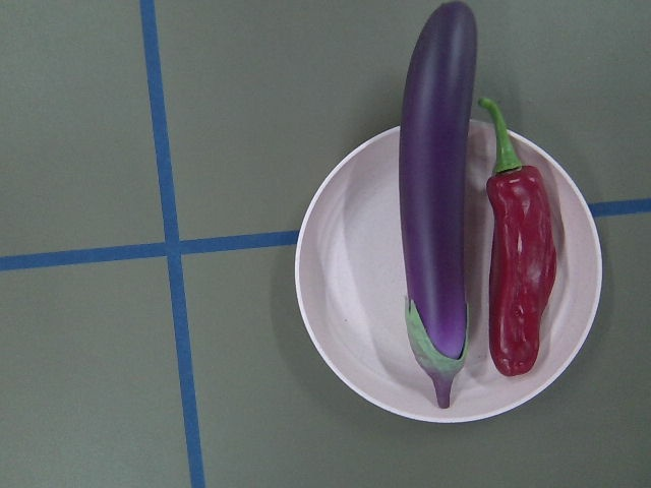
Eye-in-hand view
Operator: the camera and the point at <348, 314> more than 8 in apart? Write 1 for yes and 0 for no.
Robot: 1
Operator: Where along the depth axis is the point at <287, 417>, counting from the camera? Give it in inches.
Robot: 13.4 in
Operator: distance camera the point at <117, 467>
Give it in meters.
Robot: 0.340 m
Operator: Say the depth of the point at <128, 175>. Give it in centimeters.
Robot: 33.4 cm
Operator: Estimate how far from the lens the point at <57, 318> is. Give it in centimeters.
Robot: 33.6 cm
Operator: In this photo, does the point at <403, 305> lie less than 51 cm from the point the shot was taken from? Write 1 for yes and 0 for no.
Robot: 1
